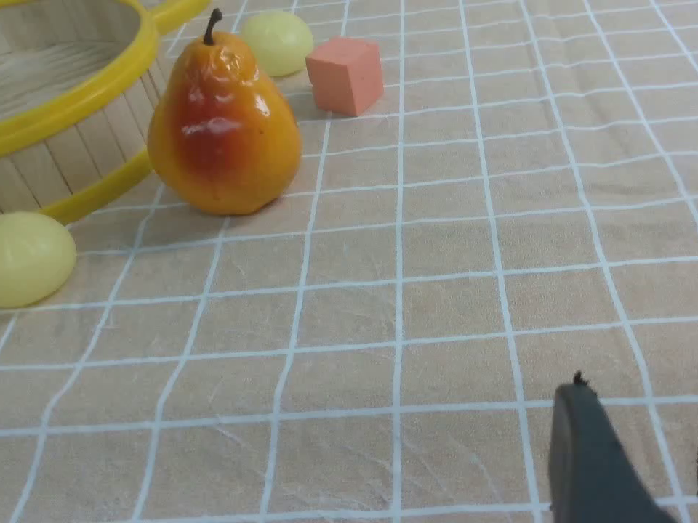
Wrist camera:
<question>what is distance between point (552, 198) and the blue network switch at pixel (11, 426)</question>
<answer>I can't see the blue network switch here.</answer>
<question>Can you tell if point (539, 293) is more than 0.16 metres away from the camera?</question>
<answer>Yes</answer>
<question>Where along the depth axis is the basket, counting from the camera?</question>
<answer>Around 0.366 metres</answer>
